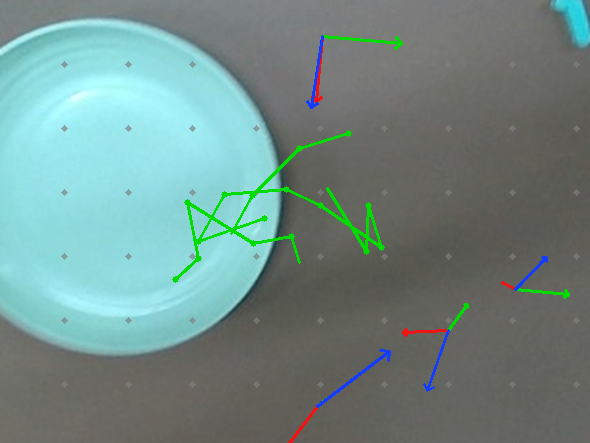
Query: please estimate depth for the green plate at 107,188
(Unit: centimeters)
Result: 46.3 cm
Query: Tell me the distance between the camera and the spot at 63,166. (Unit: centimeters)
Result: 45.9 cm
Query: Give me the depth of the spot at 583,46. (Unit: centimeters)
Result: 45.4 cm
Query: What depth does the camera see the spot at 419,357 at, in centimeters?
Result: 50.4 cm
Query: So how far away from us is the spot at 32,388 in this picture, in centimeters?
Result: 50.0 cm
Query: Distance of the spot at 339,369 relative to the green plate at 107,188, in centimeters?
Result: 19.0 cm
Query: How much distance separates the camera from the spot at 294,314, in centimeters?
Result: 49.3 cm
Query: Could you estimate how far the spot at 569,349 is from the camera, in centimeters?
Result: 50.7 cm
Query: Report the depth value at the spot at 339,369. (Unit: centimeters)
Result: 50.4 cm
